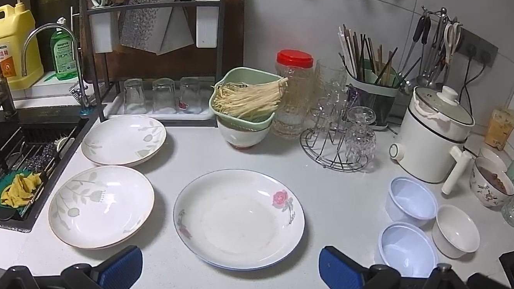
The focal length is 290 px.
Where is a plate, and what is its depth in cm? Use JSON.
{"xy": [239, 219], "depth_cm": 47.2}
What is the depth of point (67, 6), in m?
0.707
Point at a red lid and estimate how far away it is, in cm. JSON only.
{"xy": [288, 58], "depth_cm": 65.0}
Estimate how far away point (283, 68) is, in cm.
65.0
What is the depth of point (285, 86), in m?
0.551
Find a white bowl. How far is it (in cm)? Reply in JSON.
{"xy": [454, 231], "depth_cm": 46.8}
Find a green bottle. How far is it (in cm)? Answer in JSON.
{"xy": [64, 63], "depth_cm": 74.7}
